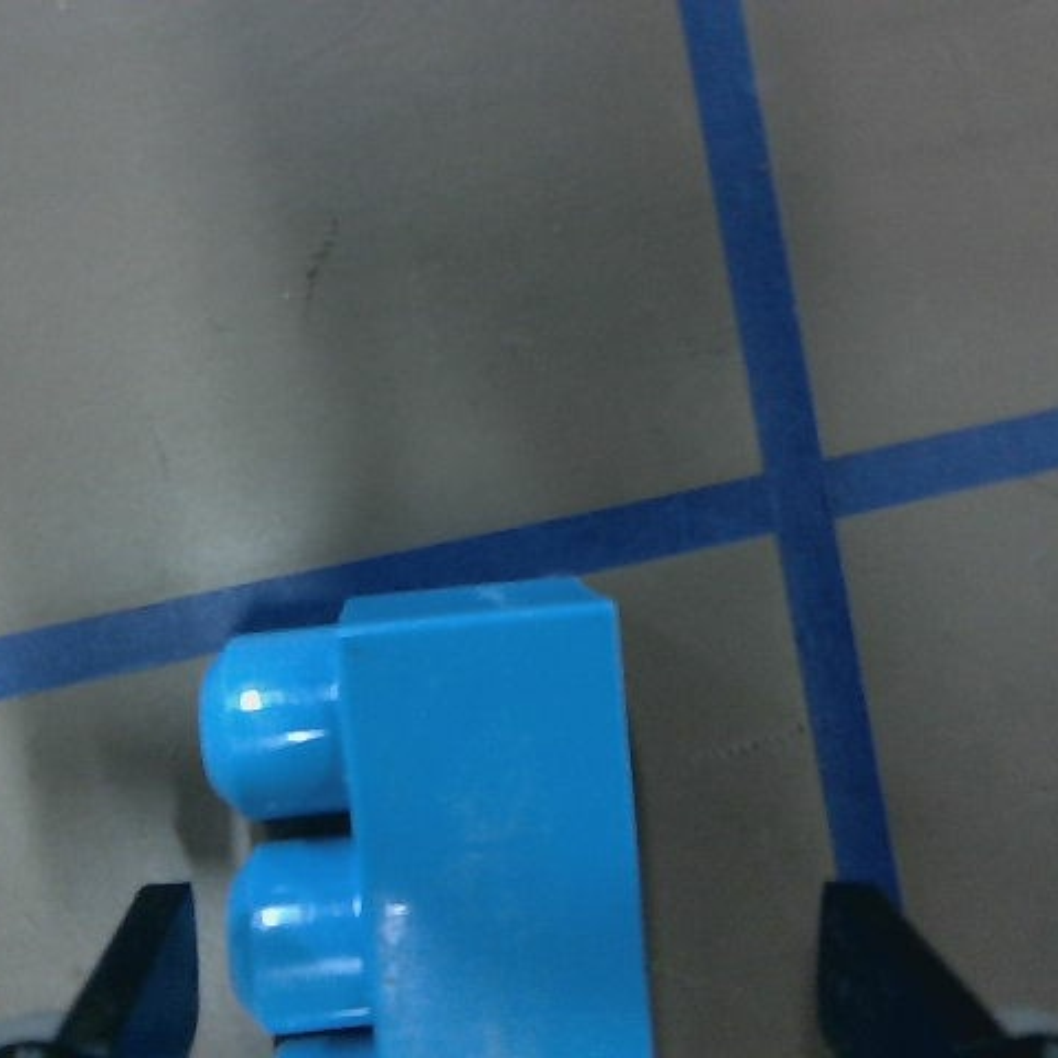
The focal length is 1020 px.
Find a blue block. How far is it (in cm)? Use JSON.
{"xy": [452, 717], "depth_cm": 13.5}
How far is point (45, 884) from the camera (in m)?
0.166
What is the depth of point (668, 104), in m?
0.163
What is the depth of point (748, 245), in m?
0.165
